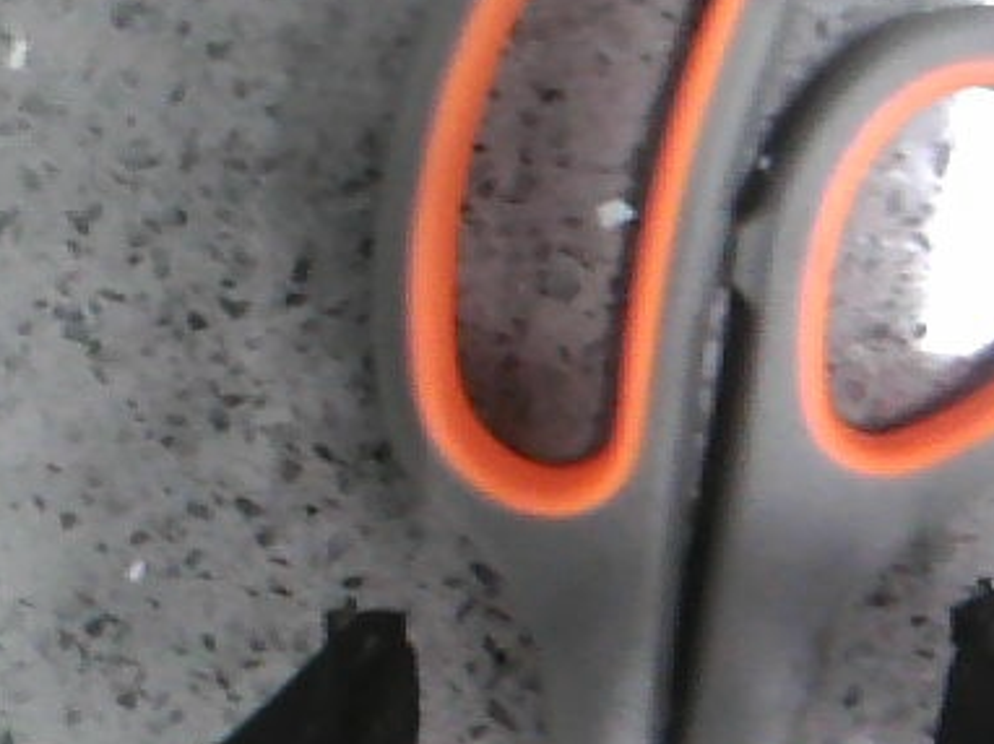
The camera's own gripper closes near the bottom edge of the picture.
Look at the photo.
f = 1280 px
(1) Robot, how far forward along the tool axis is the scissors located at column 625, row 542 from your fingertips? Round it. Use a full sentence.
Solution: For the fingertips to be even with the scissors located at column 625, row 542, the arm must advance 2 centimetres.
